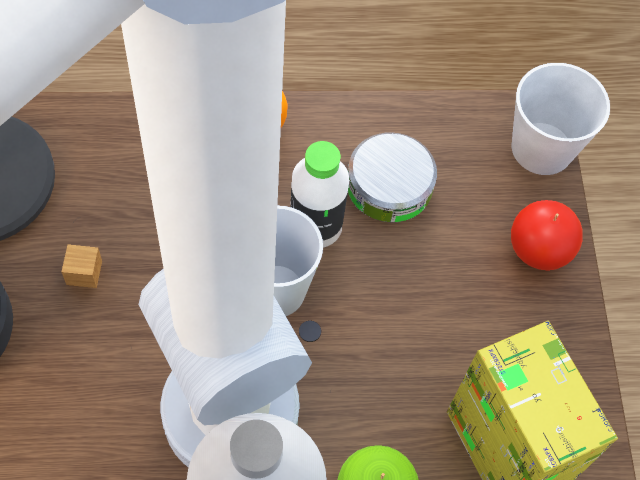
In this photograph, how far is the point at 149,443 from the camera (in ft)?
2.984

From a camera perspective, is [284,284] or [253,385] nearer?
[253,385]

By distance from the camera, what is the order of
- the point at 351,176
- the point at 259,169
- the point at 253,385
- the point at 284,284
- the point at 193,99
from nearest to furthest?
1. the point at 193,99
2. the point at 259,169
3. the point at 253,385
4. the point at 284,284
5. the point at 351,176

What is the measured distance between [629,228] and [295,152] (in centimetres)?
114.7

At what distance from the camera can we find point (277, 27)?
428mm

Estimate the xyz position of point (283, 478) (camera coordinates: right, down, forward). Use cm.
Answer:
(-2.1, 14.0, 62.1)

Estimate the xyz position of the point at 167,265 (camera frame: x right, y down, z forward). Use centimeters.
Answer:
(-8.9, 1.5, 61.6)

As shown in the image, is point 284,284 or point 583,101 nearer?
point 284,284

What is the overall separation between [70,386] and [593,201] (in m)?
1.353

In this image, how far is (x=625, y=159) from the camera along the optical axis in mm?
2087

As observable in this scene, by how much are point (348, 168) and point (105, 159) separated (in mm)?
239

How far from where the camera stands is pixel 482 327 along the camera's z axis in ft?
3.197

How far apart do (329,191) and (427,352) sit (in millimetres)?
175

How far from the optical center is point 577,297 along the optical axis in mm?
993

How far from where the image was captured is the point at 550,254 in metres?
0.960

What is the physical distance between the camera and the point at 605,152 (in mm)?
2092

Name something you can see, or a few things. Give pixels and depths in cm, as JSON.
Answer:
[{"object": "can", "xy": [391, 177], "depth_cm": 100.2}, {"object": "coin", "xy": [310, 331], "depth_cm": 96.2}]

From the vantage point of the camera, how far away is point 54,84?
210.0 cm
